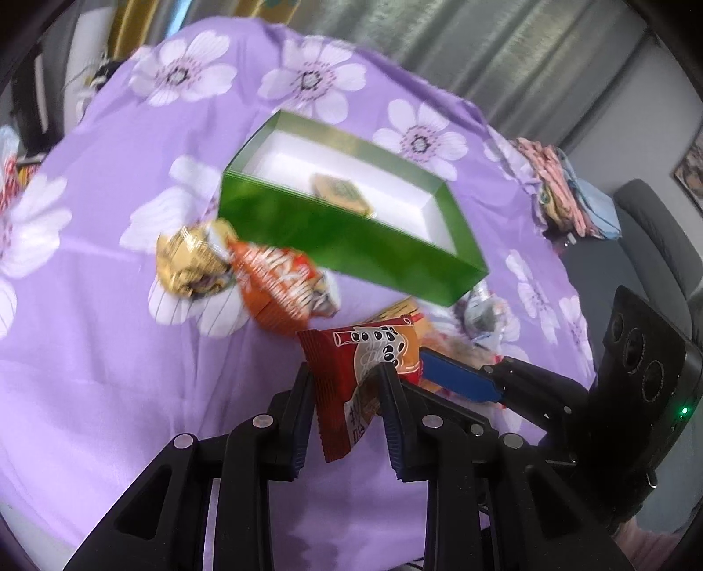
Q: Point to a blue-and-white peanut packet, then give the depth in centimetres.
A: Not found.
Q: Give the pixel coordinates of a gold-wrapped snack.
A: (x=189, y=263)
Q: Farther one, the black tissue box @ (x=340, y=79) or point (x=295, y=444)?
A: Not visible.
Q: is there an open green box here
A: Yes.
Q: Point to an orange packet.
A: (x=276, y=289)
